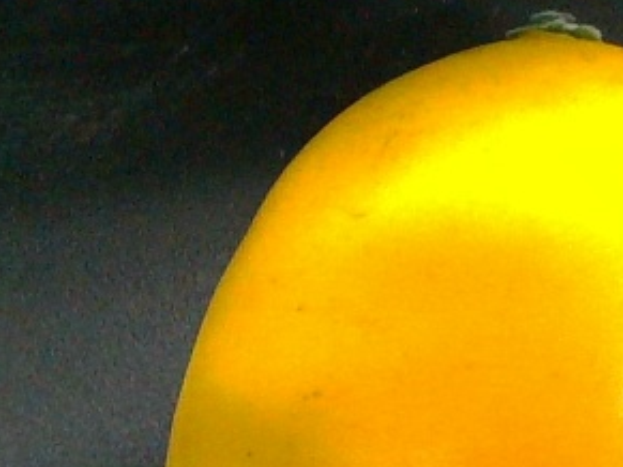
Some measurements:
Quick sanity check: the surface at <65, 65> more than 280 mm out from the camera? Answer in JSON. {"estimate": false}
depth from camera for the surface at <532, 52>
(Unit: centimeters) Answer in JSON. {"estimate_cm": 7.4}
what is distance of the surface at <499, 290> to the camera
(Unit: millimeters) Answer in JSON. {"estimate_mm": 64}
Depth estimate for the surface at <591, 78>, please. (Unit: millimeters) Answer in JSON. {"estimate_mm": 70}
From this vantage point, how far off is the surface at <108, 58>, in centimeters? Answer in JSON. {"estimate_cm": 12.9}
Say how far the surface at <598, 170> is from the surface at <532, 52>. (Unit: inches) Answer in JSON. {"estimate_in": 0.6}
